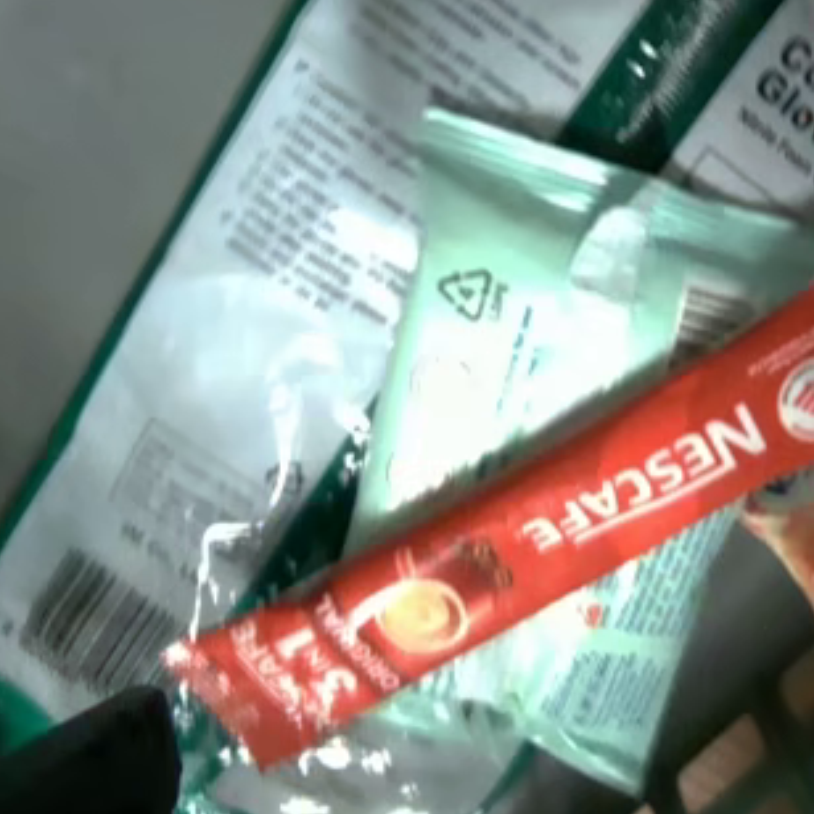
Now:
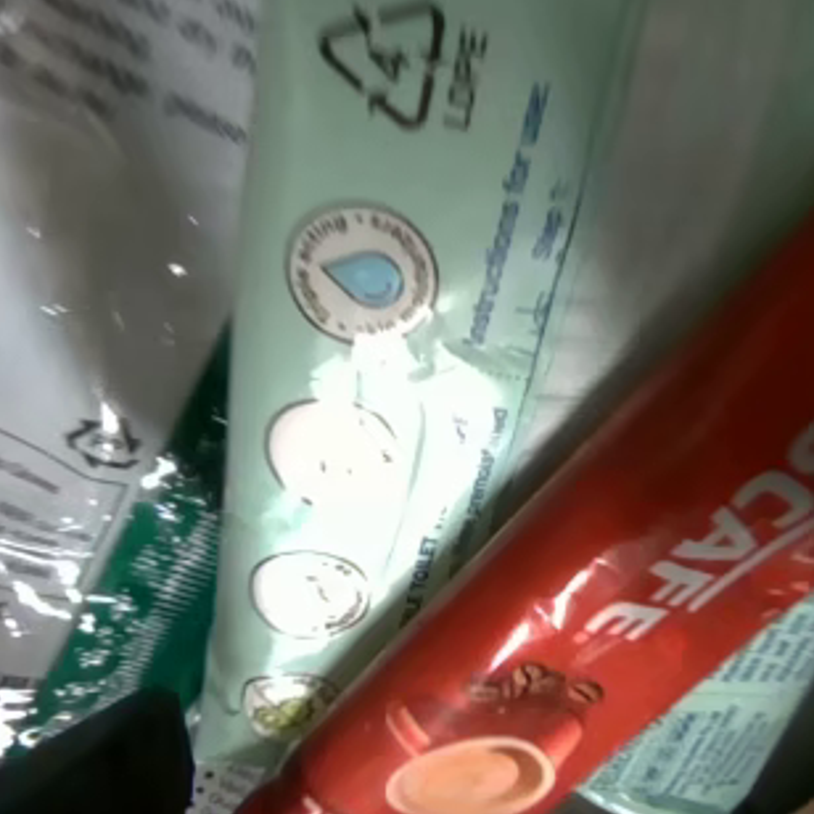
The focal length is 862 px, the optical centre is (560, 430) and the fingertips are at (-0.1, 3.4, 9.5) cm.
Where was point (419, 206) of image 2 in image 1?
[474, 354]
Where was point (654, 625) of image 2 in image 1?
[554, 542]
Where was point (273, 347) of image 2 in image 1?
[396, 419]
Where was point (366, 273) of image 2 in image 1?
[447, 384]
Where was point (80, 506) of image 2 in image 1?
[263, 514]
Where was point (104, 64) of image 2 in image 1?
[328, 286]
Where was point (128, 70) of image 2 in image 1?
[339, 288]
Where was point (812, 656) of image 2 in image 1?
[677, 620]
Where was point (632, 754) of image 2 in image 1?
[572, 682]
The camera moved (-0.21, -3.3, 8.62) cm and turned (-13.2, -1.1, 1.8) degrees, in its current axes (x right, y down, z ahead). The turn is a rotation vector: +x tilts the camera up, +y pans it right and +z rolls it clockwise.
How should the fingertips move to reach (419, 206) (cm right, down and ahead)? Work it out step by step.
In image 1: (474, 354)
Lens distortion: small
With the camera's turn undone = (474, 354) rotated by (13.2, 1.1, -1.8) degrees = (481, 149)
Disparity in x = 481 - 419 = 62 px
Pixels from centre = 481 - 560 = -79 px
Depth = (focal length · move right - pixels from centre · move ahead) / disparity = (862 · (-0.21) - (-79) · 8.62) / 62 = (-181.02 - (-680.98)) / 62 = 499.96 / 62 = 8.1 cm
Right of the camera = (x - centre x) · depth / focal length = (419 - 560) · 8.1 / 862 = -1.3 cm
Down from the camera = (y - centre y) · depth / focal length = (206 - 430) · 8.1 / 862 = -2.1 cm
Offset = (right, down, depth) - fingertips = (-1.3, -2.1, 8.1) - (-0.1, 3.4, 9.5) = (-1.2, -5.5, -1.4) cm
Between the fingers? no
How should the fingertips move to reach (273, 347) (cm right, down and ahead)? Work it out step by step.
In image 1: (396, 419)
Lens distortion: small
With the camera's turn undone = (396, 419) rotated by (13.2, 1.1, -1.8) degrees = (405, 222)
Disparity in x = 405 - 273 = 132 px
Pixels from centre = 405 - 560 = -155 px
Depth = (focal length · move right - pixels from centre · move ahead) / disparity = (862 · (-0.21) - (-155) · 8.62) / 132 = (-181.02 - (-1336.1)) / 132 = 1155.08 / 132 = 8.8 cm
Right of the camera = (x - centre x) · depth / focal length = (273 - 560) · 8.8 / 862 = -2.9 cm
Down from the camera = (y - centre y) · depth / focal length = (347 - 430) · 8.8 / 862 = -0.8 cm
Offset = (right, down, depth) - fingertips = (-2.9, -0.8, 8.8) - (-0.1, 3.4, 9.5) = (-2.8, -4.2, -0.7) cm
Between the fingers? no
